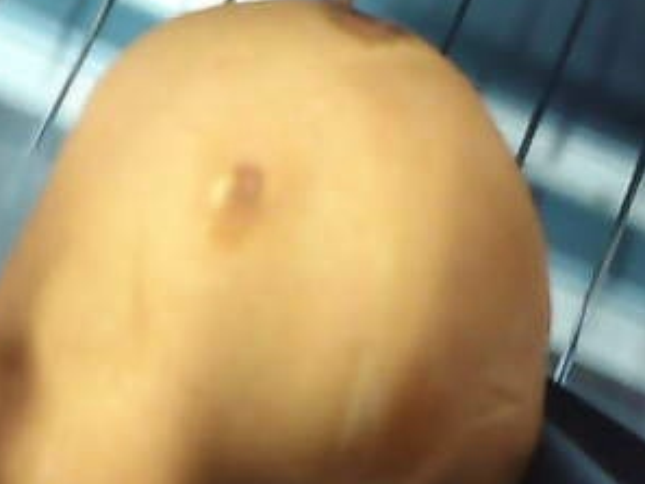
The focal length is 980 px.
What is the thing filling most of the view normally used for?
It looks like a potato, which is normally cooked and eaten.

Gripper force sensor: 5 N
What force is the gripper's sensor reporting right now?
5 N

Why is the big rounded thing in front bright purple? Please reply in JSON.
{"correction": "The big rounded thing is not purple; it is a yellowish tan."}

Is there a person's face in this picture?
No, there isn't.

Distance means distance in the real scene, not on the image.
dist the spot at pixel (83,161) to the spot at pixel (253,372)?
~0.027 metres.

